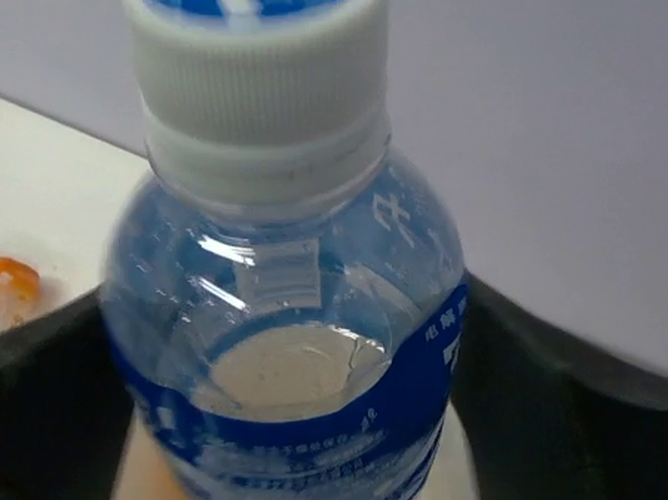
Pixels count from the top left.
Are my fingertips within 0.6 inches of the blue-labelled bottle? Answer: No.
